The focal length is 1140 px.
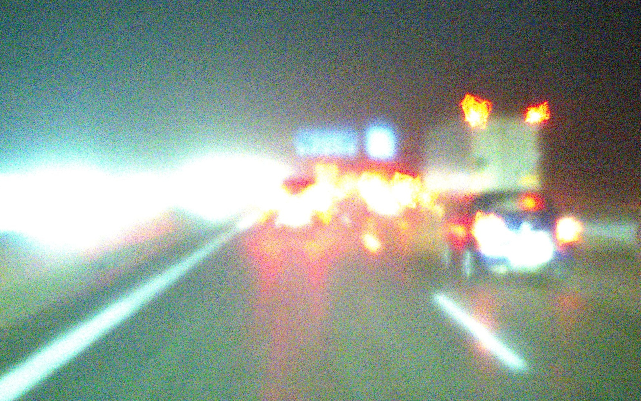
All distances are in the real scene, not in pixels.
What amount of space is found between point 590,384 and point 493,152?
32352 mm

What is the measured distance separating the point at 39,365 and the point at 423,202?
40.2m

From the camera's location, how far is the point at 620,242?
15.8 metres

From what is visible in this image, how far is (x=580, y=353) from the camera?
10.3 m

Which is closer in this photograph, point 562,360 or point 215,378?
point 215,378

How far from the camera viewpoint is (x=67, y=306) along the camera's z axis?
14.0 m

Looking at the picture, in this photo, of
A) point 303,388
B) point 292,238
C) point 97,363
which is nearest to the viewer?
point 303,388

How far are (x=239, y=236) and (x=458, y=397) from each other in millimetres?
21626

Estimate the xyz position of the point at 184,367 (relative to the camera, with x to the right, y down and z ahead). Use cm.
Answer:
(-113, 143, 965)

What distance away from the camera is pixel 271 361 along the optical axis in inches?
389

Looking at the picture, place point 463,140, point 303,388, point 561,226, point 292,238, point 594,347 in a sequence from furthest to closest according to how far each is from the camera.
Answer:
1. point 463,140
2. point 292,238
3. point 561,226
4. point 594,347
5. point 303,388

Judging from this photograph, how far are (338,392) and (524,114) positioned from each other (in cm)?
3354

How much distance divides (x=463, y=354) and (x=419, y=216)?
38.6 meters

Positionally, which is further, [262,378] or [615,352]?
[615,352]

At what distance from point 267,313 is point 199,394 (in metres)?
5.23

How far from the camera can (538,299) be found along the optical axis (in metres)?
15.6

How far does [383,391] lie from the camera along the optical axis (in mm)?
8678

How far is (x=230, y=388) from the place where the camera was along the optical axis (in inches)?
340

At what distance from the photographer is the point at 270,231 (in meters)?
29.5

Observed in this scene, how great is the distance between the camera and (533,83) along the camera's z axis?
4089 centimetres

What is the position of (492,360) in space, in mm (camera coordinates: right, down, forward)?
(1513, 1413, 9938)

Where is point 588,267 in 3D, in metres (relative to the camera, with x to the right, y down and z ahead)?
(3.72, 0.97, 15.74)

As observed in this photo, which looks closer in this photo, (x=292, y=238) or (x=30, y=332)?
(x=30, y=332)
